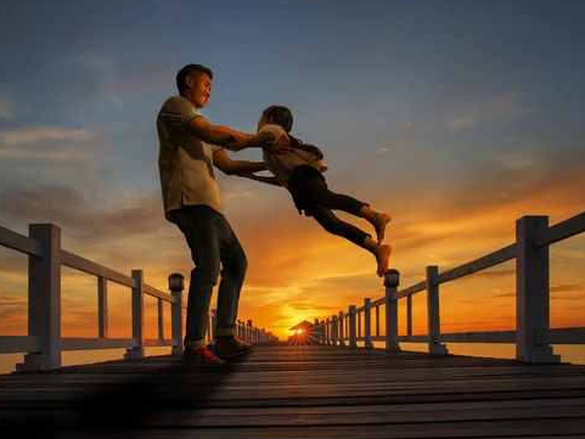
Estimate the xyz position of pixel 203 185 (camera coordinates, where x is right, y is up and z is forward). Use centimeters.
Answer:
(-57, 22, 434)

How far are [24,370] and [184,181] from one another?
6.29 ft

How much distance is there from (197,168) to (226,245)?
0.72 metres

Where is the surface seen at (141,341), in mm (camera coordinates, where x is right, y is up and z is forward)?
(-1809, -1458, 8051)

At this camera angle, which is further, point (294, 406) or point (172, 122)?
point (172, 122)

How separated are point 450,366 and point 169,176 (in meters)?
2.53

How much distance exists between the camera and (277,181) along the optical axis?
18.8ft

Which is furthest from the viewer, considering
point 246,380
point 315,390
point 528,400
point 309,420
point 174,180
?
point 174,180

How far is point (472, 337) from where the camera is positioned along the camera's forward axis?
6.52m

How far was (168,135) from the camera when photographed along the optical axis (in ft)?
14.1

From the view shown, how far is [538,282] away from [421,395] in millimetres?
3137

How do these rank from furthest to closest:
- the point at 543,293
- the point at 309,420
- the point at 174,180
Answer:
the point at 543,293
the point at 174,180
the point at 309,420

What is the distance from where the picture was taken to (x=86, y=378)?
4021 mm

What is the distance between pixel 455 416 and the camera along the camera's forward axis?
82.6 inches

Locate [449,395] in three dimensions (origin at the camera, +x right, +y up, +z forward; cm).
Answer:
(63, -70, 271)

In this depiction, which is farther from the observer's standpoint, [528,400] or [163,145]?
[163,145]

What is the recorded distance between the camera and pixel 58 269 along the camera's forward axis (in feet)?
17.4

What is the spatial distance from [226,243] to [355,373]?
129 centimetres

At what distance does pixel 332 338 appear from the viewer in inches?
996

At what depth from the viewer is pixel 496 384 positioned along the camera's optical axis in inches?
127

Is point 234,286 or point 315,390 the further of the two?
point 234,286

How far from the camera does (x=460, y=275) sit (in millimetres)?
7508

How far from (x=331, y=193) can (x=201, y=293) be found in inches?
74.3
